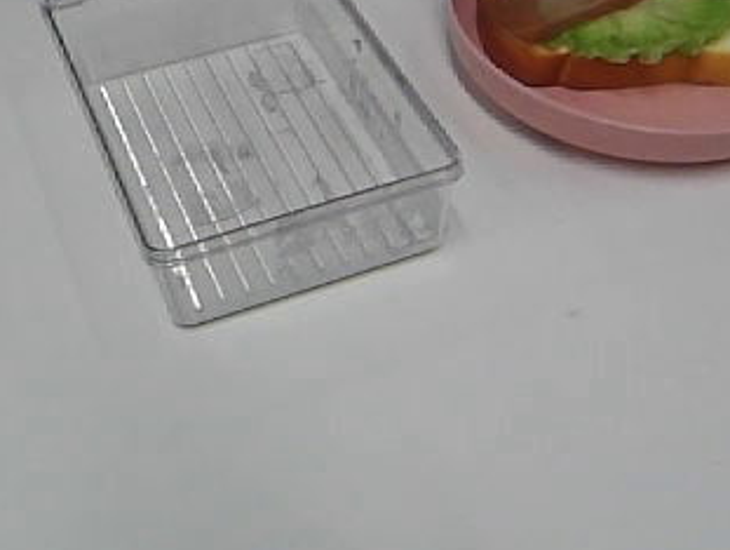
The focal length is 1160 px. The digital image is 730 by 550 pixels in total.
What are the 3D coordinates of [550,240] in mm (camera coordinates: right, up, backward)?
(81, 15, -504)

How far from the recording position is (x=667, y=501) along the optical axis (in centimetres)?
41.2

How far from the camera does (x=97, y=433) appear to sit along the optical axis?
0.436 meters

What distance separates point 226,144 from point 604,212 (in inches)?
7.02

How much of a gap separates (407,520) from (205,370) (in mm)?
105

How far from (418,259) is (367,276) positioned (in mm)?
24

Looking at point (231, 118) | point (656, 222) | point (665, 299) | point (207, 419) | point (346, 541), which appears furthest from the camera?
point (231, 118)

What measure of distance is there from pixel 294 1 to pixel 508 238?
18.2 centimetres

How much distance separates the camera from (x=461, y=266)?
0.494 m

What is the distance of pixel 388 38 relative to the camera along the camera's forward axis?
605 millimetres

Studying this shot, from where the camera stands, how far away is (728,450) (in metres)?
0.426

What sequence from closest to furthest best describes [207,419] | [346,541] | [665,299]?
[346,541], [207,419], [665,299]

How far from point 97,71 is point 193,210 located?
10.9cm

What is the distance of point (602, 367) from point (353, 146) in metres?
0.166

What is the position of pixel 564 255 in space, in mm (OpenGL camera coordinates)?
(85, 8, -497)

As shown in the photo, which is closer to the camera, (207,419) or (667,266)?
(207,419)

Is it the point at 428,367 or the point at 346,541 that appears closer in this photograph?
the point at 346,541

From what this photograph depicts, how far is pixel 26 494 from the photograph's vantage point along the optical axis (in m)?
0.418

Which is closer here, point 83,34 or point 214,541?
point 214,541

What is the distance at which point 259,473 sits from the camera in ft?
1.385

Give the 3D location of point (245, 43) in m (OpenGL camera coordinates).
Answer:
(-0.062, 0.119, -0.603)

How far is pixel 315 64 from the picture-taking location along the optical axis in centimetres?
59.1

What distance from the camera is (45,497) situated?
1.367ft
